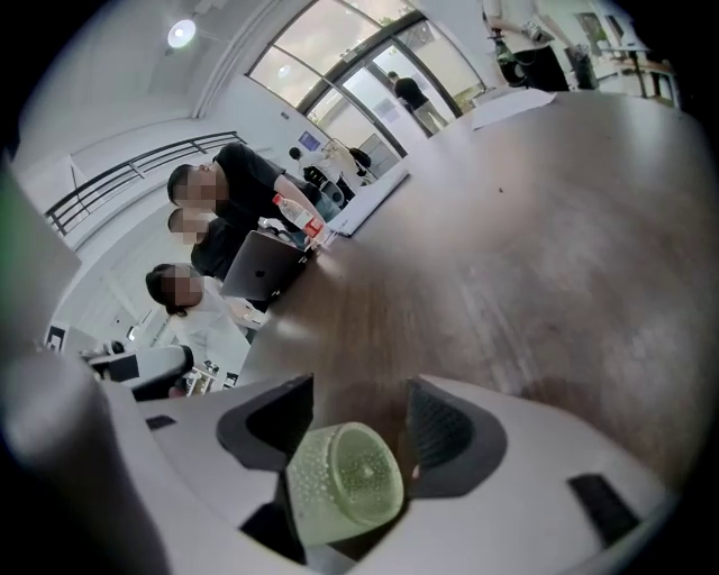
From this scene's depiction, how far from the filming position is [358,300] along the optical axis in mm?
207

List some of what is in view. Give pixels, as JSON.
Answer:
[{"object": "pale green dimpled cup", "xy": [344, 484]}]

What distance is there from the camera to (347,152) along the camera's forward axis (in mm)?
2612

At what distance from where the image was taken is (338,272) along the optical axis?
0.312 m

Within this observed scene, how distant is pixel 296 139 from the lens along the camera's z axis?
2758 mm

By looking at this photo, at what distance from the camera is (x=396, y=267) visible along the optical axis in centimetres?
18.7

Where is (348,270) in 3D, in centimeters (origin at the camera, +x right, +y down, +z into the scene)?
(-1.9, -3.2, 28.3)

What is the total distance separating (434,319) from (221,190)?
96.9cm

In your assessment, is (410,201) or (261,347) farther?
(261,347)

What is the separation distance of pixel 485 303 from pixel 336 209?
3.555 feet

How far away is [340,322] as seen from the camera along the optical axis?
20.8 centimetres

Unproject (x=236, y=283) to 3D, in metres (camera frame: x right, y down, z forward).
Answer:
(-0.445, -0.019, 0.532)

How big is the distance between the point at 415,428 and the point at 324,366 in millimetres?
129

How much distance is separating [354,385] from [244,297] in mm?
662

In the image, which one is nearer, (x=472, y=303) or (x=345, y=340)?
(x=472, y=303)

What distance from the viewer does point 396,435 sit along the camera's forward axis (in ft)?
0.277

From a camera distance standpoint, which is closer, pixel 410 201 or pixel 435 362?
pixel 435 362

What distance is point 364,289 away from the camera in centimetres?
21.2
